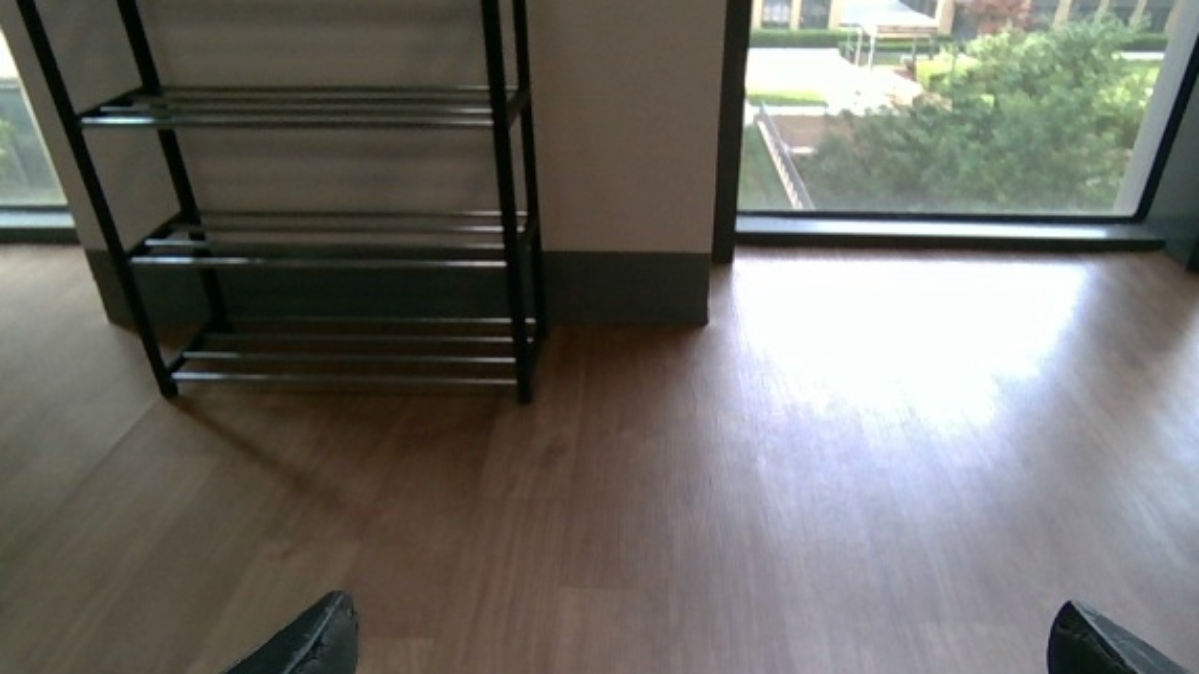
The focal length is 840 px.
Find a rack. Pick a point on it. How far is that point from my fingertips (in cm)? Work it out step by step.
Where the fingertips would meet: at (702, 622), depth ≈ 10.0 cm
Rack: at (480, 352), depth ≈ 120.1 cm
Forward = object depth - fingertip depth = 120.1 - 10.0 = 110.1 cm
Right of the fingertips ≈ -23.3 cm
Down from the fingertips ≈ -14.1 cm
Distance = sqrt(forward^2 + right^2 + down^2) = sqrt(110.1^2 + (-23.3)^2 + (-14.1)^2) = 113.4 cm
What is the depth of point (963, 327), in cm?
128.5
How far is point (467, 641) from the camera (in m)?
0.74
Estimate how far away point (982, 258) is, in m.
1.53
